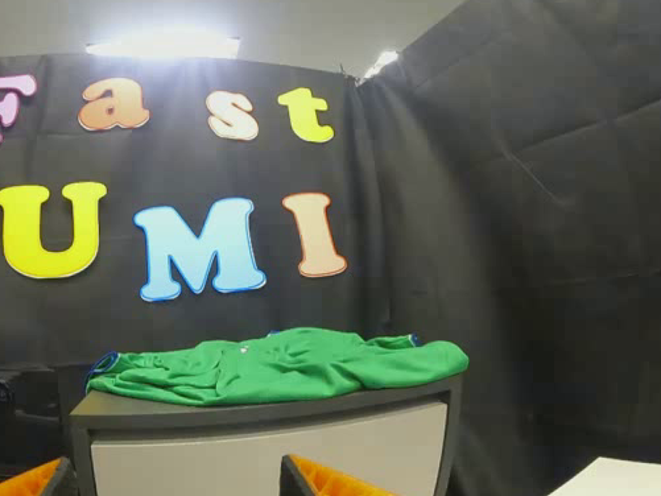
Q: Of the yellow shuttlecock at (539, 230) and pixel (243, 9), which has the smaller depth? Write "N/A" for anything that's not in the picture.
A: N/A
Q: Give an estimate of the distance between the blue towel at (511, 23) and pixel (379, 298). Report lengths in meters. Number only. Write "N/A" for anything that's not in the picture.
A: N/A
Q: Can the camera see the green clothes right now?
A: Yep
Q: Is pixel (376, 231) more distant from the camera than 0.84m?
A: Yep
